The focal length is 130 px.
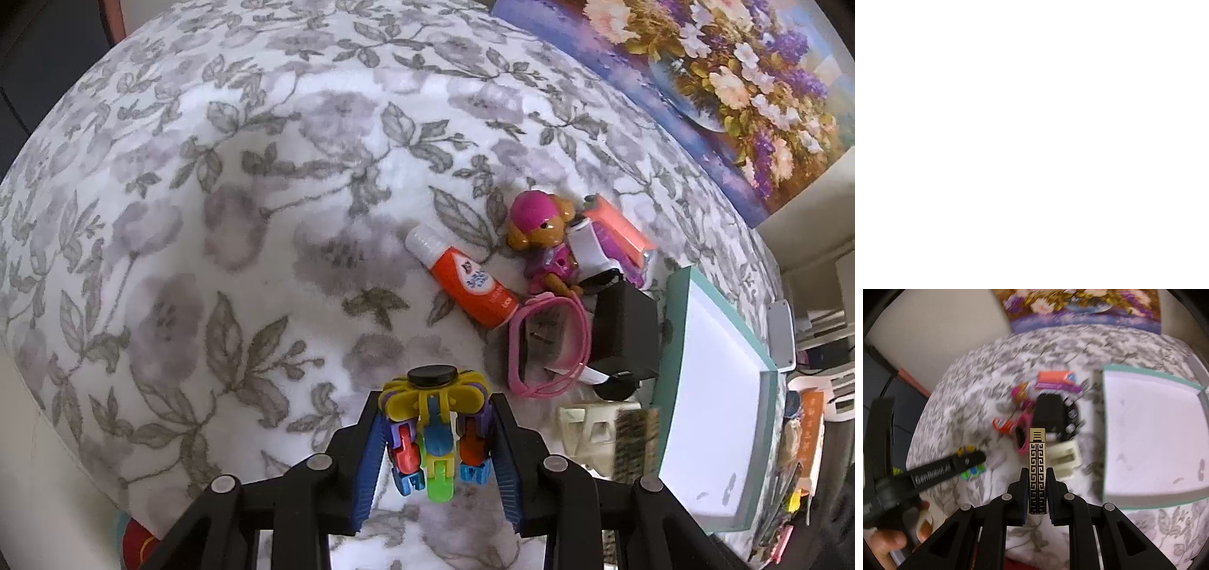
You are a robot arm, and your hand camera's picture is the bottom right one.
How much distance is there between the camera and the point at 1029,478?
0.11 m

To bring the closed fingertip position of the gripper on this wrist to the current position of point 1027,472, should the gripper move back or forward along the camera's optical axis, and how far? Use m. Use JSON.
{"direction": "back", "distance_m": 0.019}

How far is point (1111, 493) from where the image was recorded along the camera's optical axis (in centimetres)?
14.8

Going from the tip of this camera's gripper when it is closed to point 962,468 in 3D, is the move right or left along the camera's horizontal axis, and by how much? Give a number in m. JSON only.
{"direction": "left", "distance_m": 0.062}

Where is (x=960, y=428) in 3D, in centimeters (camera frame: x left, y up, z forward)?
(19.6, 2.4, 30.8)

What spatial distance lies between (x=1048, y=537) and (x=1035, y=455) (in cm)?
13.6

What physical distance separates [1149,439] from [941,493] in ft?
1.50

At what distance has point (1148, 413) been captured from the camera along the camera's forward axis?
15.9cm

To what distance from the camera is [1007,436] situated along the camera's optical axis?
24.3 cm

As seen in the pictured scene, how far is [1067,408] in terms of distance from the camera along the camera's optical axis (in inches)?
7.15

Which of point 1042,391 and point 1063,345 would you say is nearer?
point 1042,391

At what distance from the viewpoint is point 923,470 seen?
2.56 inches

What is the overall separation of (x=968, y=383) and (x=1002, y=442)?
0.954 feet

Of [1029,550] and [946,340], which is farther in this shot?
[946,340]

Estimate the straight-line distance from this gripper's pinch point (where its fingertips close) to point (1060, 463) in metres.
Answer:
0.05

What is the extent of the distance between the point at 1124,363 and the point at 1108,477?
24.1 cm

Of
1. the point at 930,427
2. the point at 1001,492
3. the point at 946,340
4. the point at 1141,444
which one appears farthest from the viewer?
the point at 946,340

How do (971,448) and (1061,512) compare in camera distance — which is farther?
(971,448)

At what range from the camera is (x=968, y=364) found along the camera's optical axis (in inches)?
18.33

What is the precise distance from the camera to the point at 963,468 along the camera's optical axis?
0.323 feet

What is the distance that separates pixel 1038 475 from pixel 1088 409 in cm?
15.0

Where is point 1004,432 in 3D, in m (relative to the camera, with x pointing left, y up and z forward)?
(0.055, 0.009, 0.231)

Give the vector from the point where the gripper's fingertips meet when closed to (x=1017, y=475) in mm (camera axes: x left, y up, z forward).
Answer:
(30, -25, 79)

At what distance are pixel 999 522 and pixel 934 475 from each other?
5.8 centimetres

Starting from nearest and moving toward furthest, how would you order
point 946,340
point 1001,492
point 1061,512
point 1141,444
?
point 1061,512
point 1141,444
point 1001,492
point 946,340

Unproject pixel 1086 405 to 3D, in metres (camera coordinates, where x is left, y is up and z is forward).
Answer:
(-0.087, 0.056, 0.210)

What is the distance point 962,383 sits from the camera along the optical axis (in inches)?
15.94
